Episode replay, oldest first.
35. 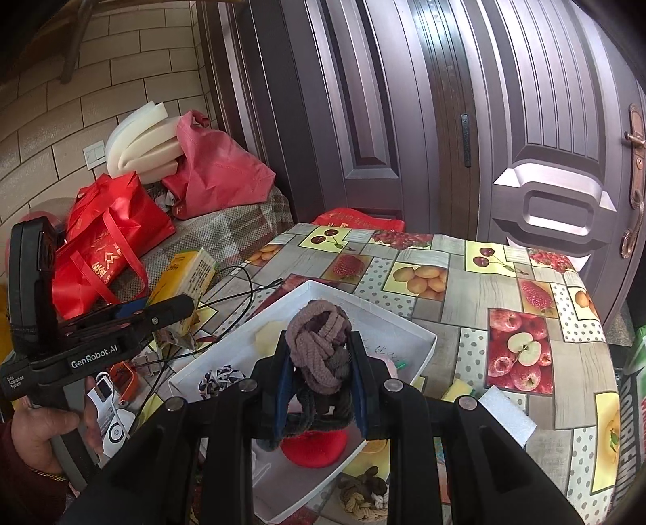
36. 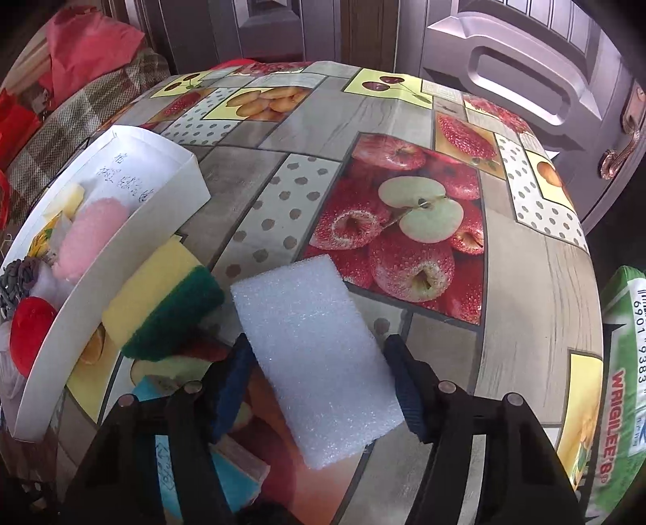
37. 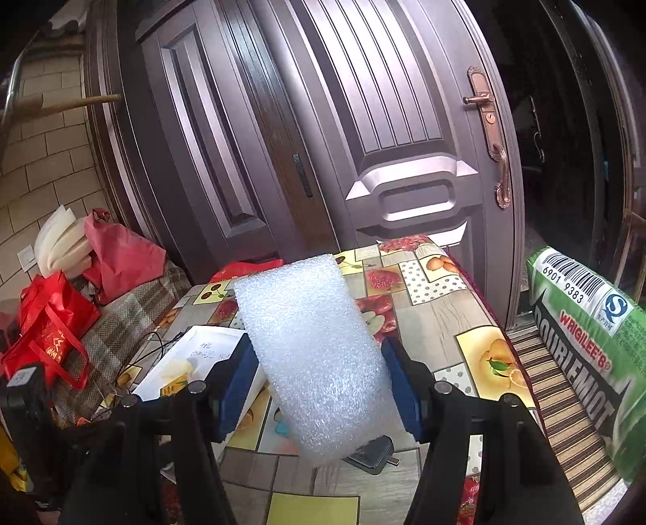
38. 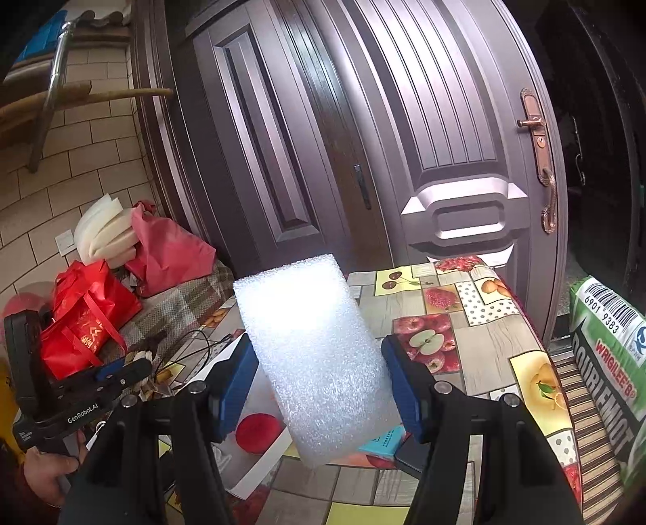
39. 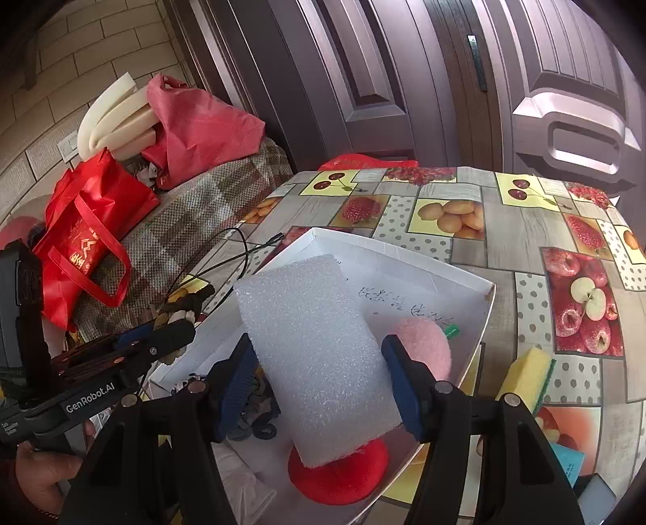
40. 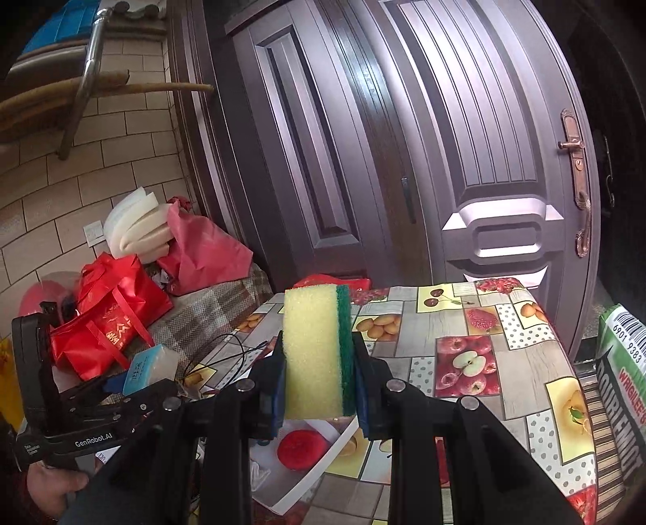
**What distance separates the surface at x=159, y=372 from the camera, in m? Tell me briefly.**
The camera is 0.169 m from the surface at x=159, y=372.

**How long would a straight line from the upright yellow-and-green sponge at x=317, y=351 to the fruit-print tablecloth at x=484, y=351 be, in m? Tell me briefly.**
approx 0.454 m

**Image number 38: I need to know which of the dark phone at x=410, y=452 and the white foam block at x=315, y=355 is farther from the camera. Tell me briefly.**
That's the dark phone.

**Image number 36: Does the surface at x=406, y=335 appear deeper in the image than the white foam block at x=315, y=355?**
yes

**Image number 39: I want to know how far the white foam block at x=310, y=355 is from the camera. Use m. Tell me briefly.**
I'd say 0.104 m.

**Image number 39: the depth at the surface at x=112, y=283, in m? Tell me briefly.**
0.400 m.

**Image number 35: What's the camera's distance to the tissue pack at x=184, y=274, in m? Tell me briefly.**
Somewhere near 0.179 m.

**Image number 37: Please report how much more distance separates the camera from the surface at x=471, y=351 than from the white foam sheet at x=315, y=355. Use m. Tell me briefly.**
My estimate is 0.194 m.

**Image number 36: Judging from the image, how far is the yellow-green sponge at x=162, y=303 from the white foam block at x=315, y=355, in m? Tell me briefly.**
Straight line: 0.071 m.

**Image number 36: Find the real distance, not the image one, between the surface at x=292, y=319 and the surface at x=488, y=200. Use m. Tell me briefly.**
~0.188 m

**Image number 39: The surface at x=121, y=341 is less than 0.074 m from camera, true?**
no

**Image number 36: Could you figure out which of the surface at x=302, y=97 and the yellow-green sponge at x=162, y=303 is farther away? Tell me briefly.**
I'd go with the surface at x=302, y=97.

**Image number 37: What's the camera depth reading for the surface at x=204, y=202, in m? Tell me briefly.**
Roughly 0.978 m.

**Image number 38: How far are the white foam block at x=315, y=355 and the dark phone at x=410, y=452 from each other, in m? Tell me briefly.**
It's about 0.228 m.

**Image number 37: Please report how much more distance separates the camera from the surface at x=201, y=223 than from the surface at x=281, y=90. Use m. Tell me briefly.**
Roughly 0.431 m.

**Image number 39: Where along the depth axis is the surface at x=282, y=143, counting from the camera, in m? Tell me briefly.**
Around 0.712 m.

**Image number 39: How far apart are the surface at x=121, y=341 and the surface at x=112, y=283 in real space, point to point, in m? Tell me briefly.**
roughly 0.393 m

